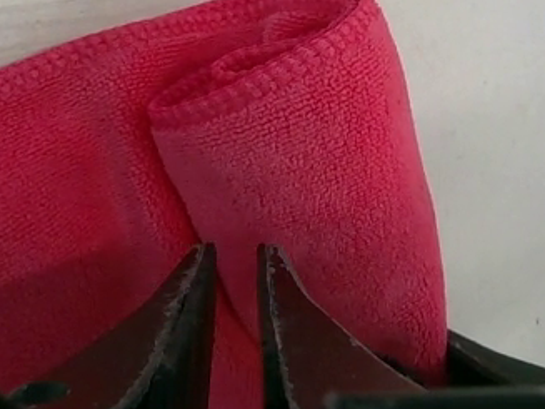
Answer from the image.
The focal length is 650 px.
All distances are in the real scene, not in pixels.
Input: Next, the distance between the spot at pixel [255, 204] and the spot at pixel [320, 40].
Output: 1.6 inches
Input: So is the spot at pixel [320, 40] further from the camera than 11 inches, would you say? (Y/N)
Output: N
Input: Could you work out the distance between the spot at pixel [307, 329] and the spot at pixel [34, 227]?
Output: 3.6 inches
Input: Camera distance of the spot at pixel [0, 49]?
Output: 6.2 inches
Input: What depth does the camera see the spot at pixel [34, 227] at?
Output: 6.3 inches
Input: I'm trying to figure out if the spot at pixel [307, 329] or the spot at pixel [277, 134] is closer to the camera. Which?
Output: the spot at pixel [307, 329]
